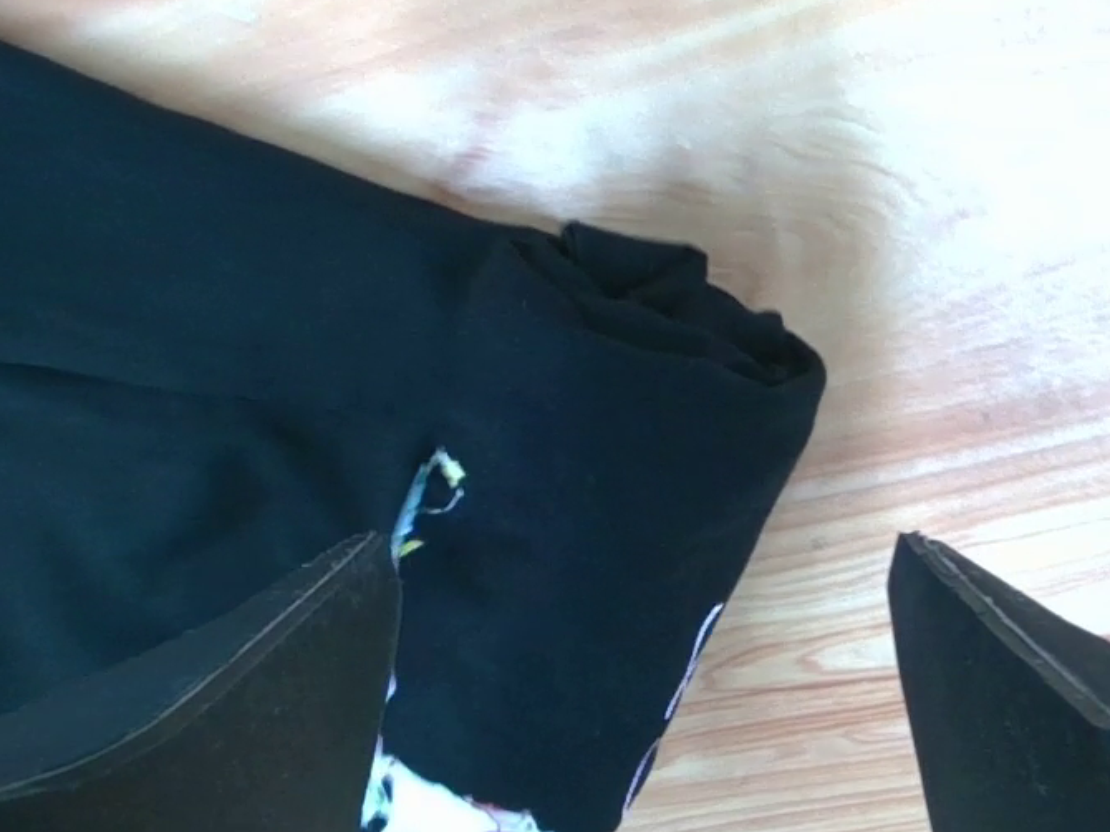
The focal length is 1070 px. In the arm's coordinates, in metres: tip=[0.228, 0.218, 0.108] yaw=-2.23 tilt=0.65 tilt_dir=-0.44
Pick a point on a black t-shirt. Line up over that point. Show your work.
Black t-shirt: at (173, 400)
Spot straight below the gripper: (695, 458)
Offset right in the image ≈ -0.130 m
Offset up in the image ≈ 0.002 m
Image right, in the arm's axes = (cos(yaw), sin(yaw)) = (cos(-2.23), sin(-2.23)) = (-0.612, -0.790)
Image up, in the arm's axes = (-sin(yaw), cos(yaw)) = (0.790, -0.612)
Move = offset right · image right + offset up · image up = -0.130 · (-0.612, -0.790) + 0.002 · (0.790, -0.612) = (0.081, 0.101) m
Goal = tip + move = (0.228, 0.218) + (0.081, 0.101) = (0.309, 0.319) m
Length of the move = √(0.081² + 0.101²) = 0.129 m
Lined up to begin with (within 0.02 m)? 0.129 ≥ 0.02, so no
